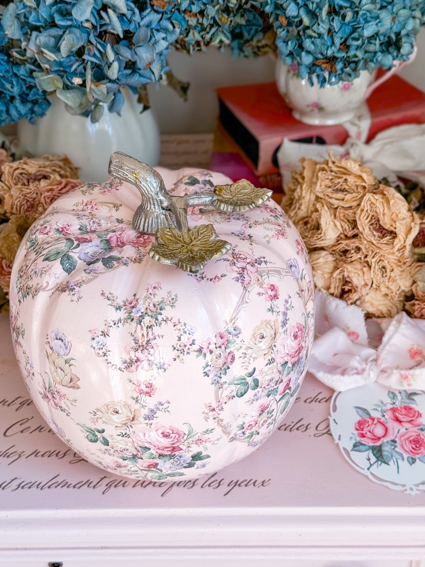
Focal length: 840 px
To grasp the dried tan rose near (387, 221), what opening width is needed? Round it. Answer: ~6 cm
I'm curious how wide the pink floral pumpkin near (160, 332) is. Round it. Answer: ~22 cm
what's the real distance the pink floral pumpkin near (160, 332) to the dried tan rose near (387, 221)
Round it. Answer: ~25 cm
